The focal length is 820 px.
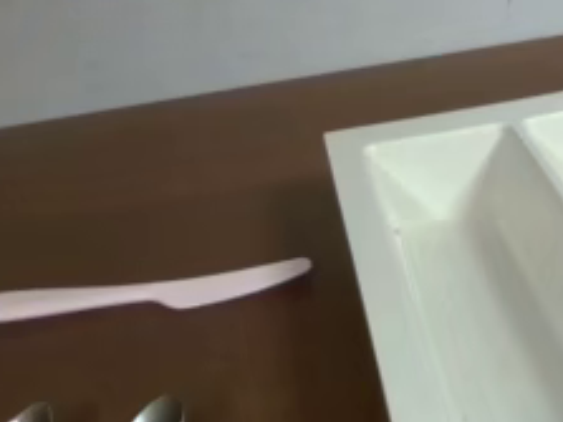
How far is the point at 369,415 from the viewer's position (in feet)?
1.067

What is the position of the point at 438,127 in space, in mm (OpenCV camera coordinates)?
(78, -42, 414)

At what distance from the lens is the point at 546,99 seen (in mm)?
421

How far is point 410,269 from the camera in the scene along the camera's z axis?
0.405 meters

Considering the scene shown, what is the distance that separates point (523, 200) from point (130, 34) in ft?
1.109

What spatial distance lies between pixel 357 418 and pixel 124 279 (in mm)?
163

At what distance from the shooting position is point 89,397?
359 millimetres

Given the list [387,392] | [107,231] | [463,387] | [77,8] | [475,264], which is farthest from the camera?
[77,8]

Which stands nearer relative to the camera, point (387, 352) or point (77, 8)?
point (387, 352)

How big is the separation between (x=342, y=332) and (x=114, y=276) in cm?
13.6

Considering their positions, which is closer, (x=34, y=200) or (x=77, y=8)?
(x=34, y=200)

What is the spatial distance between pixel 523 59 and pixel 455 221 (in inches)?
8.20

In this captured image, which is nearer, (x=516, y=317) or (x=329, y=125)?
(x=516, y=317)

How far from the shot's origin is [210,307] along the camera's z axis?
0.400 metres

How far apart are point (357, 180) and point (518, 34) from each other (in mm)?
280

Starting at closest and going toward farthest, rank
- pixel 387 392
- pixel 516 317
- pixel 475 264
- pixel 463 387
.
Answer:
pixel 387 392, pixel 463 387, pixel 516 317, pixel 475 264

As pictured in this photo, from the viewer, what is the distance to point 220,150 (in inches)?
21.40

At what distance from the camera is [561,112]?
41.0cm

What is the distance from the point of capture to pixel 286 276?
410mm

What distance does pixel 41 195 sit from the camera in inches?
20.87

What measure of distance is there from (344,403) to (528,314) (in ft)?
0.308

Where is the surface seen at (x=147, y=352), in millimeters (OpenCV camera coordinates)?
(-62, 65, 380)

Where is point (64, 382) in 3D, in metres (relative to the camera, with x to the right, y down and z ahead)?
(-0.099, 0.078, 0.370)
